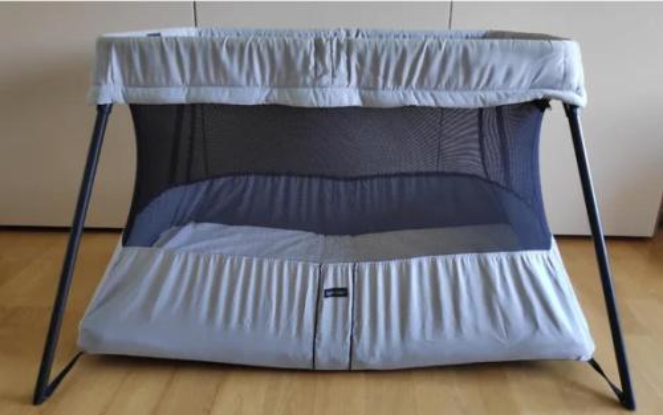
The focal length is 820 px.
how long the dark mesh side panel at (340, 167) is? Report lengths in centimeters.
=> 79.9 centimeters.
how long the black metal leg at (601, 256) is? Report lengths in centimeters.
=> 56.3 centimeters.
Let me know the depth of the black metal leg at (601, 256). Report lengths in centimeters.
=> 150.1 centimeters.
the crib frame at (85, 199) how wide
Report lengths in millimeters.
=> 1088 millimeters.
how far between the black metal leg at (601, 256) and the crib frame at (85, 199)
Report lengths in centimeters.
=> 94.2 centimeters.
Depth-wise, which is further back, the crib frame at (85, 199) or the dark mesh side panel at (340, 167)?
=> The dark mesh side panel.
